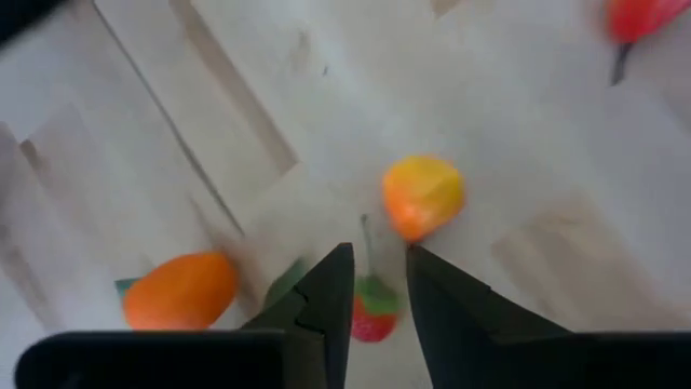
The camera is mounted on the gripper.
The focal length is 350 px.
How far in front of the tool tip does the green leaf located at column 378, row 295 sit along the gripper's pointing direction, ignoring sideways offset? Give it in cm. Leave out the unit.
3
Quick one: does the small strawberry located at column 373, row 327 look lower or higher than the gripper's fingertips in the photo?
lower
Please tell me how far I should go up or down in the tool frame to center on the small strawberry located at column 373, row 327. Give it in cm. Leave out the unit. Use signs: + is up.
-4
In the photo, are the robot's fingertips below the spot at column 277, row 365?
no
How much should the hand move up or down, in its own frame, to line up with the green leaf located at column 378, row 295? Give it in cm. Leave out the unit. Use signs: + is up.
-3
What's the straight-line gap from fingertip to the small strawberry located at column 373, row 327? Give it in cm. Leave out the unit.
4
